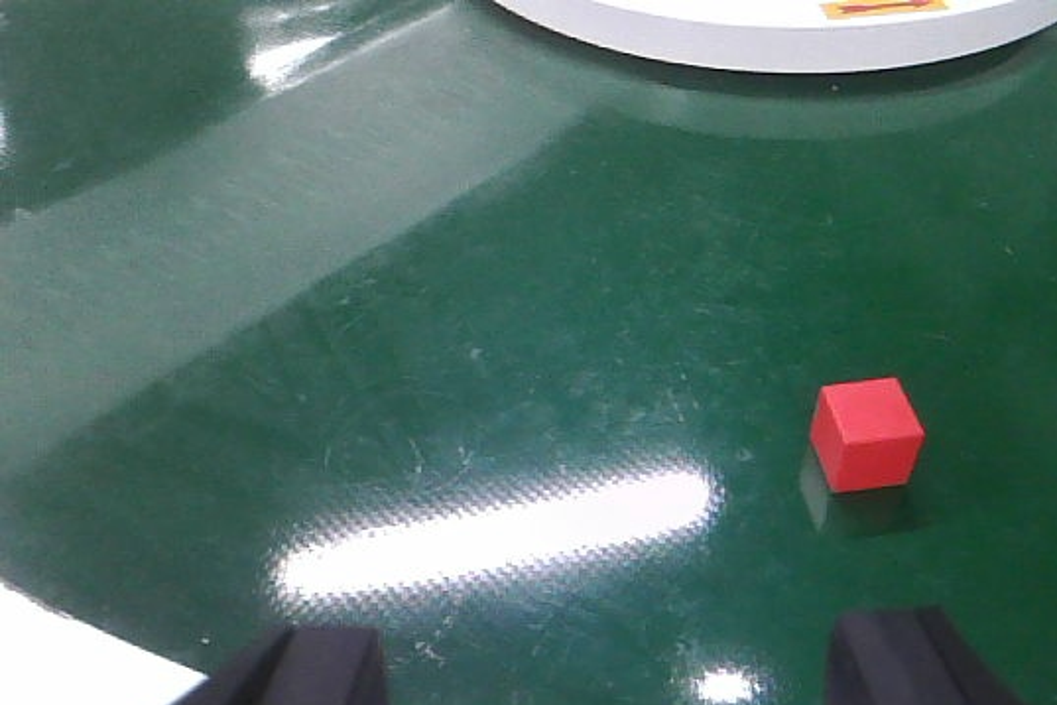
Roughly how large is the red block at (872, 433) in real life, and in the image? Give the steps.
Actual span ≈ 5.0 cm
Endpoints: (811, 442), (921, 427)
Span in the image = √((921 − 811)² + (442 − 427)²) = 111 px
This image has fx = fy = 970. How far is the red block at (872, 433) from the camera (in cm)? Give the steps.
Depth = focal length × actual span ÷ span in the image = 970 × 5.0 ÷ 111 = 43.7 cm
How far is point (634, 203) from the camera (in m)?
0.574
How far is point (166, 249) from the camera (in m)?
0.555
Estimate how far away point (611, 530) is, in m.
0.425
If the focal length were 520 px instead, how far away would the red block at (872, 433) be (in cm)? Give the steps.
Depth = focal length × actual span ÷ span in the image = 520 × 5.0 ÷ 111 = 23.4 cm
